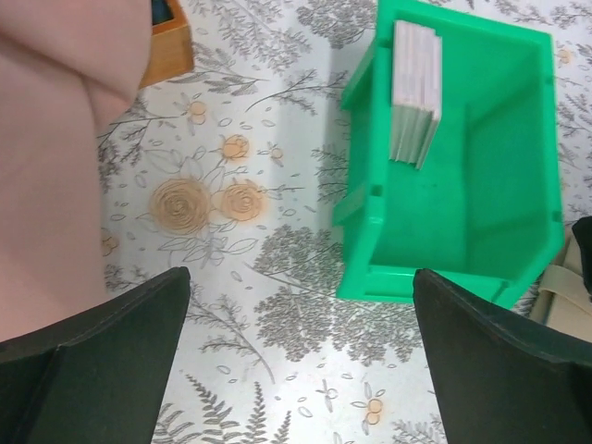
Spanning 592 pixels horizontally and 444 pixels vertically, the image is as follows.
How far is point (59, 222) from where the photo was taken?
7.51 inches

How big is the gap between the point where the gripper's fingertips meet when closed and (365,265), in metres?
0.088

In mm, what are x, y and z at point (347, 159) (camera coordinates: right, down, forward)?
(39, -46, 296)

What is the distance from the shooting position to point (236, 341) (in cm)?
25.8

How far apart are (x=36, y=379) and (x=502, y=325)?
9.4 centimetres

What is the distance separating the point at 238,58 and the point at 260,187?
0.099 meters

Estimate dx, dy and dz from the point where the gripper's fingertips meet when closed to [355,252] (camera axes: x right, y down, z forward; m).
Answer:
(0.031, -0.003, 0.074)

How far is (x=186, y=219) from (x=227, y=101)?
9.1 cm

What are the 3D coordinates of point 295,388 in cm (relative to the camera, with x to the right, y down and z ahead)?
(0.0, 10.9, 25.9)

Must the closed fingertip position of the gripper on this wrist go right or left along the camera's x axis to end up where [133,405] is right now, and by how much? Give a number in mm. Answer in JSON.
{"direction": "left", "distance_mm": 45}

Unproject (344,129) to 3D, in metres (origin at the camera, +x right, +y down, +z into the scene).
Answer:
(0.037, -0.070, 0.300)

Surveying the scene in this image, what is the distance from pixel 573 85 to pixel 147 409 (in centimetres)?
41.7

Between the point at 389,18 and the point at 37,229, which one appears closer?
the point at 37,229

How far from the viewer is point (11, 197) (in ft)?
0.567

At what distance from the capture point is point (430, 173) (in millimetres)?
304

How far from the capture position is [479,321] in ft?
0.307

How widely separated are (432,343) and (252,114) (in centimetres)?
21.4

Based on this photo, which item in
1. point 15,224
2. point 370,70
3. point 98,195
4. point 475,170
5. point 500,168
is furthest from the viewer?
point 475,170

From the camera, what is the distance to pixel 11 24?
0.167 m

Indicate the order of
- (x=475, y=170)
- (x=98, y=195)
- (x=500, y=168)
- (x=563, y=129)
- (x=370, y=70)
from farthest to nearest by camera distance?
(x=563, y=129) > (x=475, y=170) > (x=500, y=168) > (x=370, y=70) > (x=98, y=195)

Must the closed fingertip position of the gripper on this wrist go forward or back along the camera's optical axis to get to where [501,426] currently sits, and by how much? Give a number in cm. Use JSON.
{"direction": "back", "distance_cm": 6.6}

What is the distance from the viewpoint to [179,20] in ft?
0.793

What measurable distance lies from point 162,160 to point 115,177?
32 millimetres

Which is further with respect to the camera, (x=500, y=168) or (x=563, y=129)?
(x=563, y=129)

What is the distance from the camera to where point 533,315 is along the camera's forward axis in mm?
293

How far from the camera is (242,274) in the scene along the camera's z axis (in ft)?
0.877
